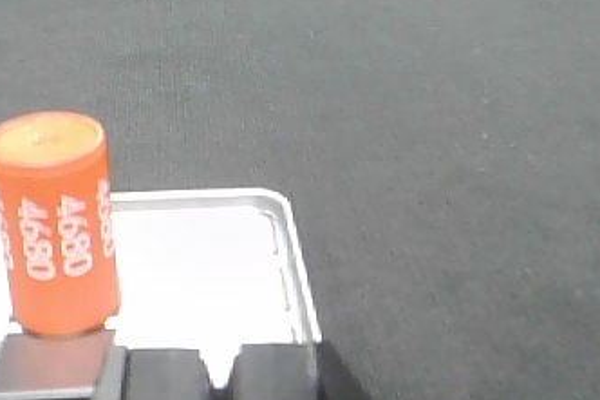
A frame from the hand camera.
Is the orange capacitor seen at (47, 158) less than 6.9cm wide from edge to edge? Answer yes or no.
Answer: yes
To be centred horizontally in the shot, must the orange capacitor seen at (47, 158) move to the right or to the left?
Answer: right
